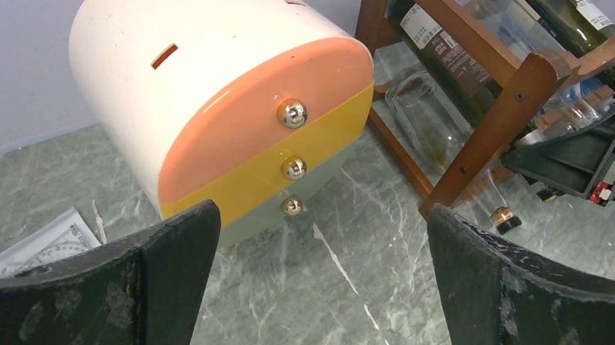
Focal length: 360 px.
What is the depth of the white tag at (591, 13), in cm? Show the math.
True span ≈ 4.4 cm
Edges: (579, 1), (605, 26)
Span in pixels = √((605 − 579)² + (26 − 1)²) = 36 px
Distance = focal length × true span / span in pixels = 360 × 4.4 / 36 = 44.0 cm
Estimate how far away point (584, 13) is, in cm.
44.1
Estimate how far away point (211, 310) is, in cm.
38.5
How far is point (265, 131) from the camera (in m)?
0.275
